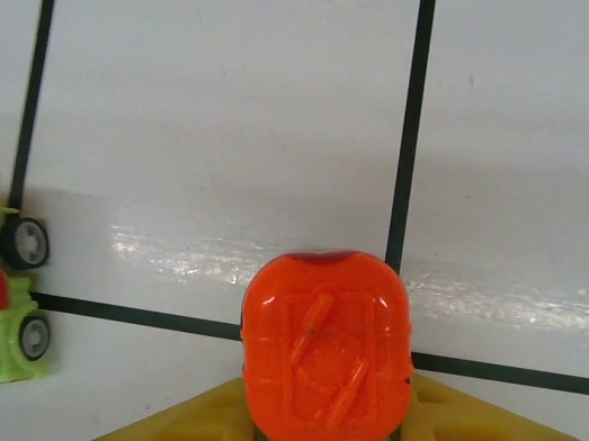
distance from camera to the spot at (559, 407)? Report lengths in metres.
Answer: 0.101 m
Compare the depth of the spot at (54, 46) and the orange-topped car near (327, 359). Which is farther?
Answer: the spot at (54, 46)
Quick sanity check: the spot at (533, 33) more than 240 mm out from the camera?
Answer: no
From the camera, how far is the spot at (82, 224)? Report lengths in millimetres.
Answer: 118 mm
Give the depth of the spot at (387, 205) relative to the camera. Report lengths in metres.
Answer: 0.110 m
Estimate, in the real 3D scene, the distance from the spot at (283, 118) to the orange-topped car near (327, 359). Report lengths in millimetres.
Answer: 69 mm
